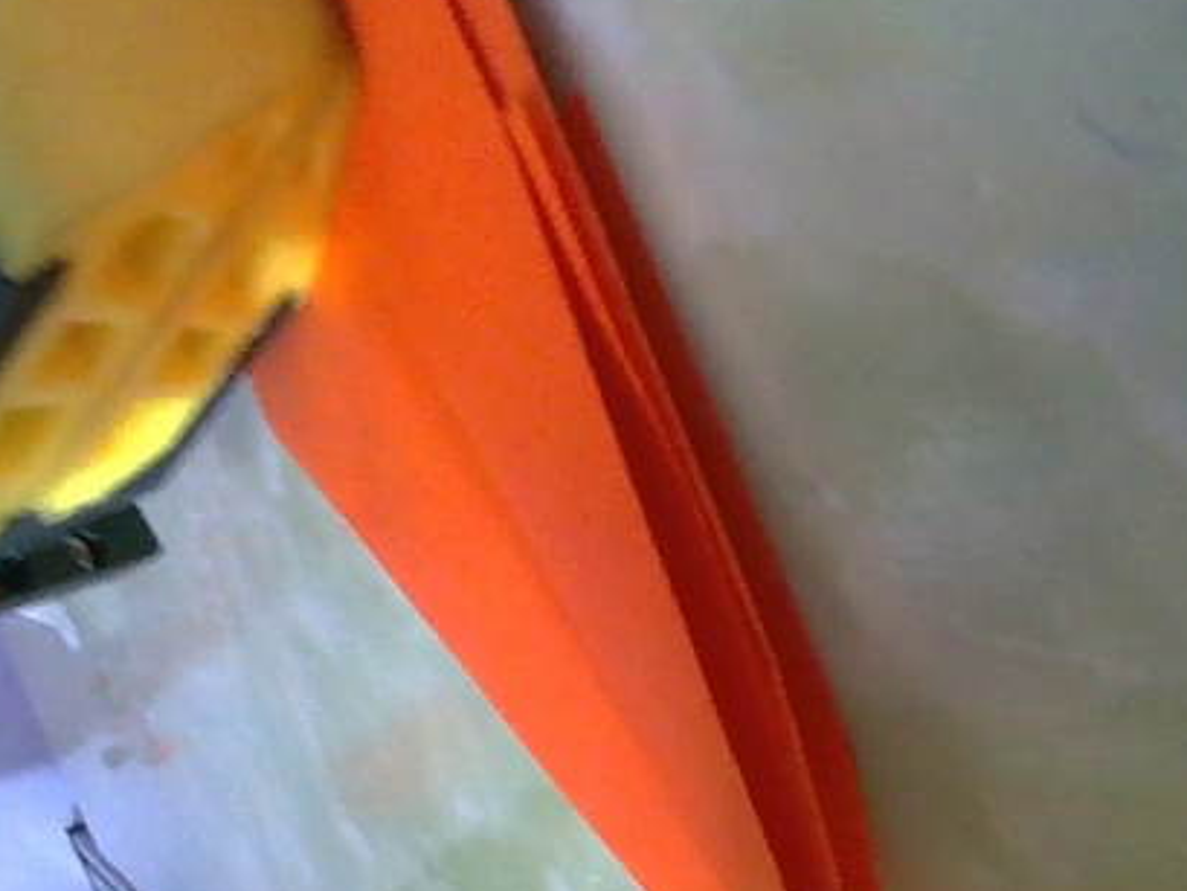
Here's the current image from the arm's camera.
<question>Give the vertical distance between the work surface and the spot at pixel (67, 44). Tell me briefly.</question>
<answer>Its height is 28 mm.</answer>
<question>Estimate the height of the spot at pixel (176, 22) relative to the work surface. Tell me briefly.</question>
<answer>It's 19 mm up.</answer>
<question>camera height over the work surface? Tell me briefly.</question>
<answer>It's 60 mm up.</answer>
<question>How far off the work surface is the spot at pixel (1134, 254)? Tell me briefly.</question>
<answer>Its height is 0 mm.</answer>
